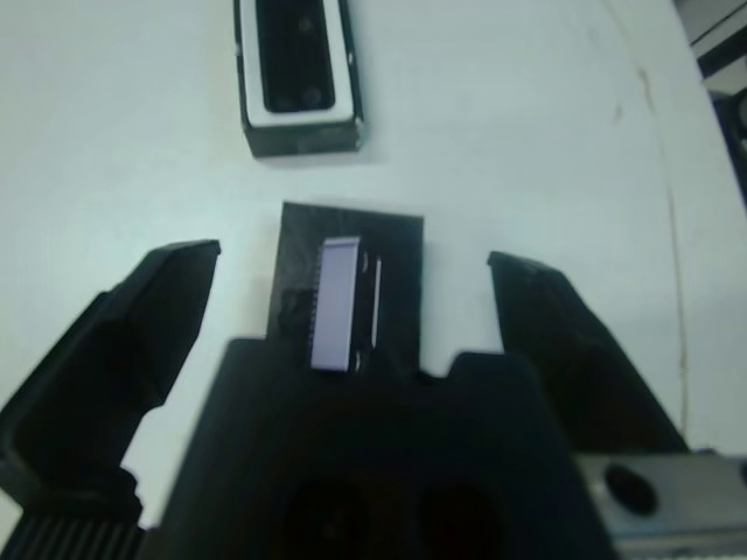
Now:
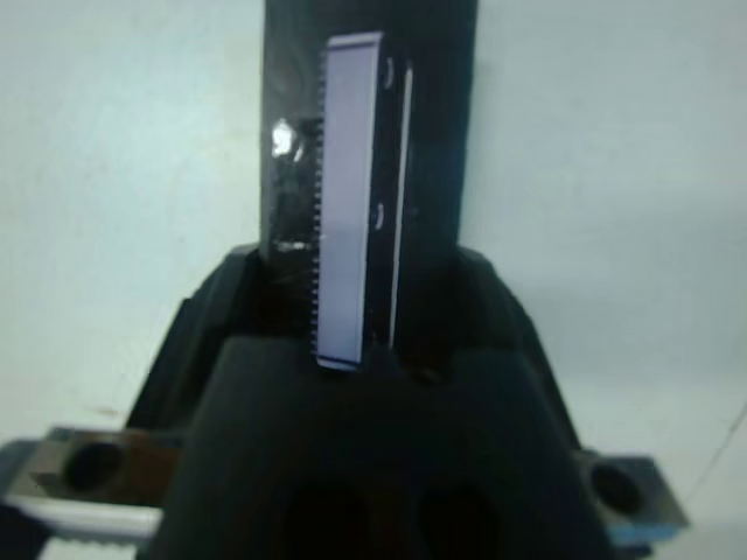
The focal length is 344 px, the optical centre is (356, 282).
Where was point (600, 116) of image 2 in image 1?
[471, 258]
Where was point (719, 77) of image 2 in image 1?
[555, 214]
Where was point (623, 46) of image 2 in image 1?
[475, 211]
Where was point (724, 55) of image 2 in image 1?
[555, 199]
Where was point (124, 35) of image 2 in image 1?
[128, 252]
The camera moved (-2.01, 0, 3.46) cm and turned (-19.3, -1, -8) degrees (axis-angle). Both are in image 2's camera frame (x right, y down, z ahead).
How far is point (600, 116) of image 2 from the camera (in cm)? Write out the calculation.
Match in image 1: (471, 258)
Lens distortion: small
Without the rotation = (471, 258) rotated by (19.3, 1, 8) degrees = (498, 153)
Shift in x = 498 - 600 = -102 px
Pixels from centre = 498 - 356 = 142 px
Depth = (focal length * move right - pixels from centre * move ahead) / shift = (344 * (-2.01) - 142 * 3.46) / (-102) = (-691.44 - 491.32) / (-102) = -1182.76 / (-102) = 11.6 cm
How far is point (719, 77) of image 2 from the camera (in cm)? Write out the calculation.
Match in image 1: (555, 214)
Lens distortion: too large to triangulate
Depth by eye: about 11.3 cm
